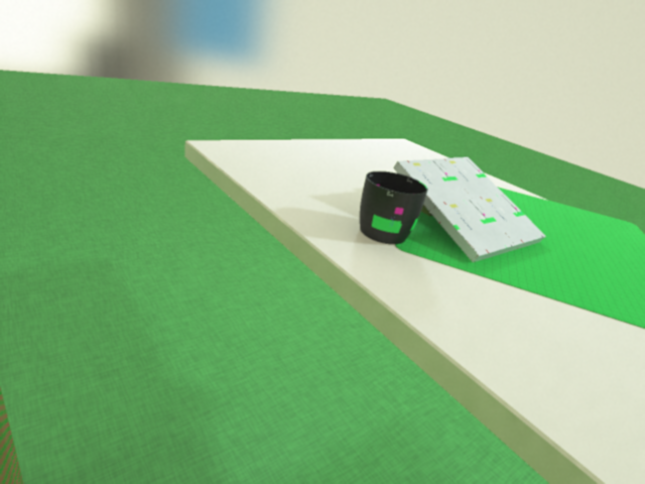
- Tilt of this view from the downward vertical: 63 deg
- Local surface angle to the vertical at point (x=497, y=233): 69 deg
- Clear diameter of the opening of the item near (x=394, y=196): 0.065 metres
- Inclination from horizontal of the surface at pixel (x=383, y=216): 85 deg
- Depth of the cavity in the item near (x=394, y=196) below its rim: 0.059 metres
